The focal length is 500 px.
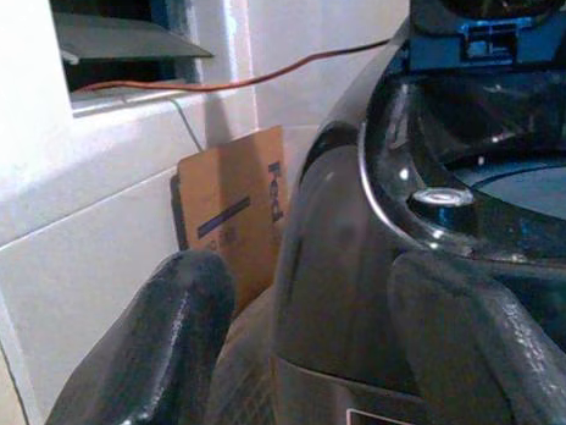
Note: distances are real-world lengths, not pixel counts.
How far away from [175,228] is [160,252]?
0.052 metres

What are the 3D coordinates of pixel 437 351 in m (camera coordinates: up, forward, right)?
(-0.023, 0.081, 0.026)

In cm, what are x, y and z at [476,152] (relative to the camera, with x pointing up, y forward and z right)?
(6.8, 55.7, 21.8)

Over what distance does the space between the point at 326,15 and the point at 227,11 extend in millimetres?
198

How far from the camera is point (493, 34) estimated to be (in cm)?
52.2

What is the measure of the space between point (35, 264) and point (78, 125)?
0.164m

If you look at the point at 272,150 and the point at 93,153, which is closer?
the point at 93,153

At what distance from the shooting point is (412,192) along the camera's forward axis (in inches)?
9.33

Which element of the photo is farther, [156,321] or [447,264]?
[447,264]

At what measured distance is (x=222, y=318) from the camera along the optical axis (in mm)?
92

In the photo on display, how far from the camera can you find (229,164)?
86.1 cm

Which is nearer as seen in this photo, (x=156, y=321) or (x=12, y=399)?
(x=156, y=321)

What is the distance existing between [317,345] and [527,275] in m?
0.087

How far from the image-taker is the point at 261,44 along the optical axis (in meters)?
1.059

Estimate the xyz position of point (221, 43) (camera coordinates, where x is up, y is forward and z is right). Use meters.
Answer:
(0.337, 0.989, -0.122)

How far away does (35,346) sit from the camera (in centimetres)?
48.6

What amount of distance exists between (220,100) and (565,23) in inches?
21.56

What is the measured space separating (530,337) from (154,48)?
2.716ft

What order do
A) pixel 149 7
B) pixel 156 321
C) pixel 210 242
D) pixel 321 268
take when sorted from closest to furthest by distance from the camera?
pixel 156 321 → pixel 321 268 → pixel 210 242 → pixel 149 7

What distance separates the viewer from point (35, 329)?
48.6cm

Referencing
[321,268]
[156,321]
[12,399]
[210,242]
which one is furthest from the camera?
[210,242]

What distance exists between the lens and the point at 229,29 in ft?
3.226

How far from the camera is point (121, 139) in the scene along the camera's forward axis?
2.037 ft
